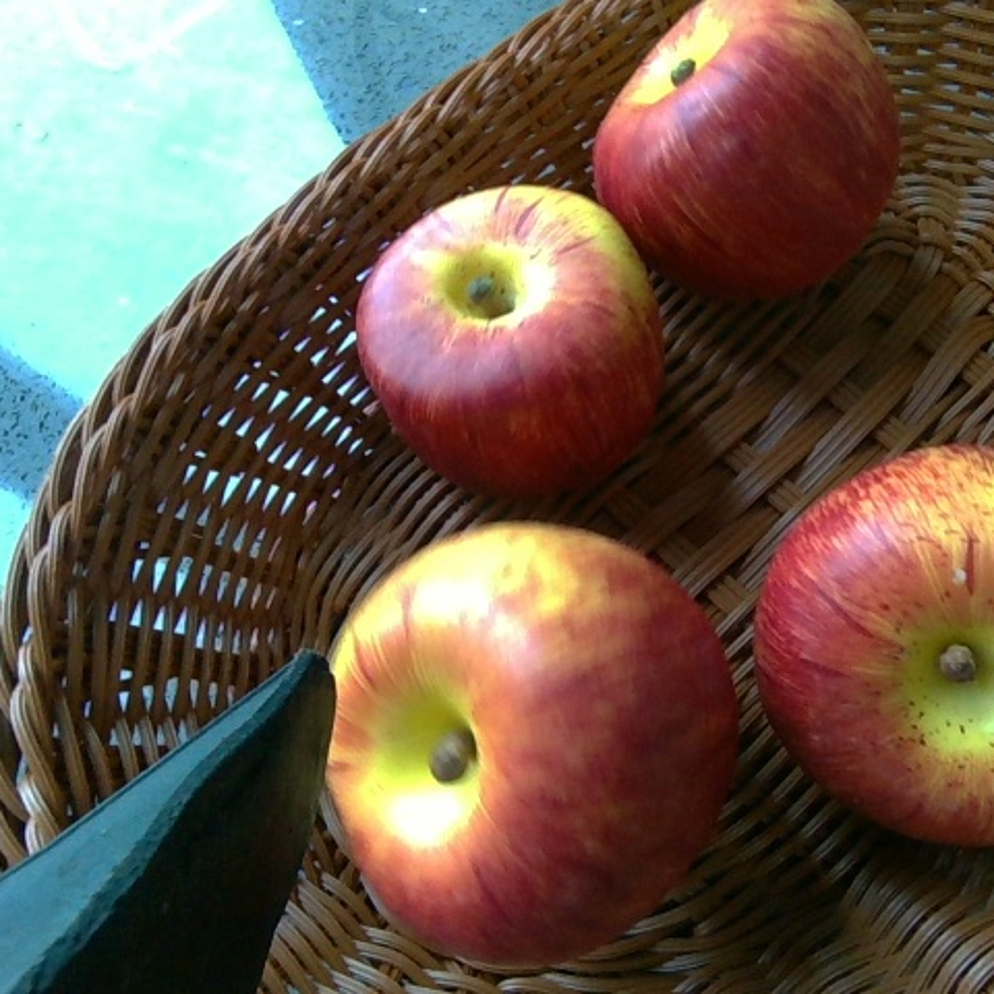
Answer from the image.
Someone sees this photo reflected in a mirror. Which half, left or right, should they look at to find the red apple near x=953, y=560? left
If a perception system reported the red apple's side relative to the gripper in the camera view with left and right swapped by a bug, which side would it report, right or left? left
